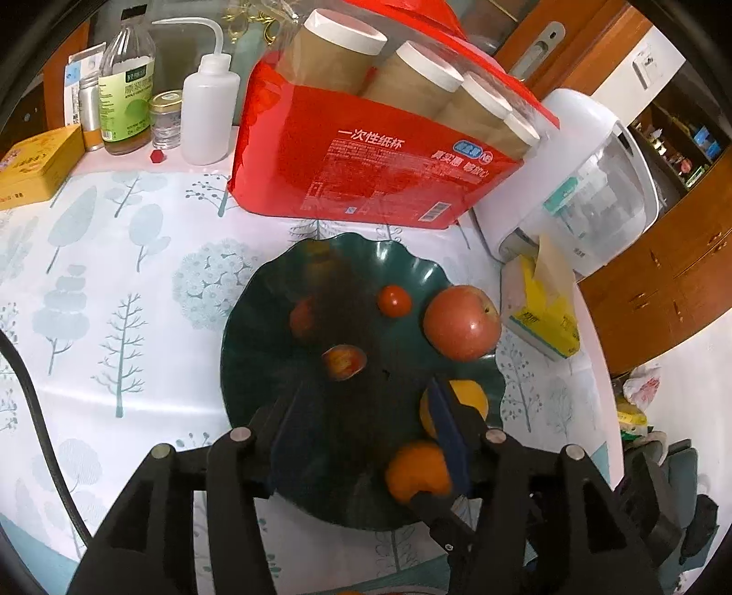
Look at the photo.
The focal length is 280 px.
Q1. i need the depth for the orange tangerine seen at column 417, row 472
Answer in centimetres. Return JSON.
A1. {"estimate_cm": 15.7}

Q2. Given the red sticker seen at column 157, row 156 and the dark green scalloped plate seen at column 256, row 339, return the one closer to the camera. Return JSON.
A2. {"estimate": "dark green scalloped plate"}

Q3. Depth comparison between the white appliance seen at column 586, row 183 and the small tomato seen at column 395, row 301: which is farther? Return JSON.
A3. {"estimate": "white appliance"}

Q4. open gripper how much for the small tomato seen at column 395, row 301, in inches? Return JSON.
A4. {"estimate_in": 1.2}

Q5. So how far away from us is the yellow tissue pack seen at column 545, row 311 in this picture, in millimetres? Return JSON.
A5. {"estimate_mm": 290}

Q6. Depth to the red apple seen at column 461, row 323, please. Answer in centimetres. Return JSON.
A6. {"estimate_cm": 21.8}

